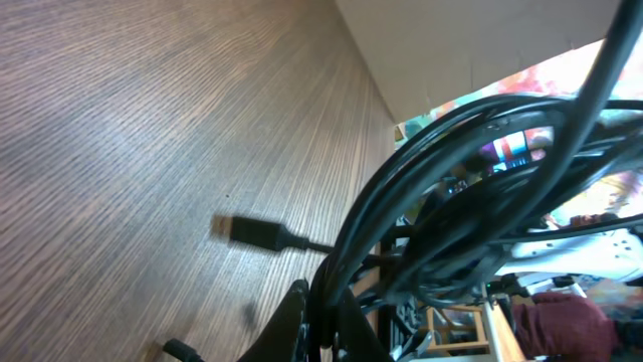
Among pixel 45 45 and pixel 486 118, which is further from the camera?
pixel 45 45

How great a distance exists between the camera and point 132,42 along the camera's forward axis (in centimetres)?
23.2

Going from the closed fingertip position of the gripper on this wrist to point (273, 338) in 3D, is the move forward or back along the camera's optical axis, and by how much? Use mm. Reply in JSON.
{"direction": "back", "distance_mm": 34}

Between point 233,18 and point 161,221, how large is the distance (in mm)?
256

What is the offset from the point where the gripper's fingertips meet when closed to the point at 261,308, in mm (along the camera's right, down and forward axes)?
(-48, 69, 169)

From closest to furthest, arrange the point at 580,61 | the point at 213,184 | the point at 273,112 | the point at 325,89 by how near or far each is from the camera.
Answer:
1. the point at 213,184
2. the point at 273,112
3. the point at 325,89
4. the point at 580,61

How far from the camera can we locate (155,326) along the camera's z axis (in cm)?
18.7

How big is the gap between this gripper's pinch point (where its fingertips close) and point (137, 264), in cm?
14.3

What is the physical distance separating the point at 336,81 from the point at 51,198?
1.637ft

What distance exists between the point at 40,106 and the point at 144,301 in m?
0.119

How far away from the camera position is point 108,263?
176mm

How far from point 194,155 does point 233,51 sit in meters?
0.146

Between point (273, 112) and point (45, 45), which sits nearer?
point (45, 45)

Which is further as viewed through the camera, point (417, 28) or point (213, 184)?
point (417, 28)

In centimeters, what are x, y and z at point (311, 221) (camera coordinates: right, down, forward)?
(-1.2, 4.5, 37.5)

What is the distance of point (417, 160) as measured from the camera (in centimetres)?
8.8

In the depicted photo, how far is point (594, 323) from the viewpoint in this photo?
82.92 inches

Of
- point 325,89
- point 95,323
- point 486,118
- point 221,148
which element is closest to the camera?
point 486,118

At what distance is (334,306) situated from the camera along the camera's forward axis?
3.11 inches

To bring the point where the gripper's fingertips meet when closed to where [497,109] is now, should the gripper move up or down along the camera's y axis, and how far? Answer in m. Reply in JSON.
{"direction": "up", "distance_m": 0.053}

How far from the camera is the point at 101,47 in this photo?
8.30 inches

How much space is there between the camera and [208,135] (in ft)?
0.894

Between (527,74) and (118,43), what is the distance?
0.910 metres

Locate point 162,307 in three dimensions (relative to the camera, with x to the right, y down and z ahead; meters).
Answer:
(-0.096, 0.075, 0.194)

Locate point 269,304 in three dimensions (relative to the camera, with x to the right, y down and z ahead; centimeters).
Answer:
(-4.4, 10.3, 27.4)

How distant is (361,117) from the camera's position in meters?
0.664

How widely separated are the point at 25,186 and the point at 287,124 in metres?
0.269
